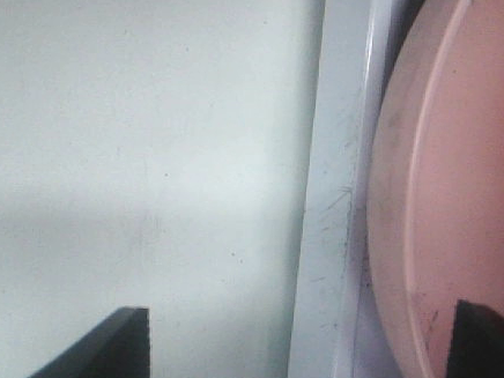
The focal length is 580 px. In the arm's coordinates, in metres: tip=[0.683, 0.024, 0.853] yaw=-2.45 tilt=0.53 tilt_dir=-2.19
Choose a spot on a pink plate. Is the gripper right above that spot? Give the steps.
Pink plate: at (462, 172)
Spot straight below the gripper: (153, 226)
Offset right in the image ≈ 0.098 m
Offset up in the image ≈ 0.019 m
Image right, in the arm's axes = (cos(yaw), sin(yaw)) = (cos(-2.45), sin(-2.45)) = (-0.770, -0.638)
Image up, in the arm's axes = (-sin(yaw), cos(yaw)) = (0.638, -0.770)
Move = offset right × image right + offset up × image up = 0.098 × (-0.770, -0.638) + 0.019 × (0.638, -0.770) = (-0.063, -0.077) m
Goal = tip + move = (0.683, 0.024) + (-0.063, -0.077) = (0.620, -0.053) m
Distance to move = √((-0.063)² + (-0.077)²) = 0.099 m
Lined up (within 0.02 m)? 0.099 ≥ 0.02, so no
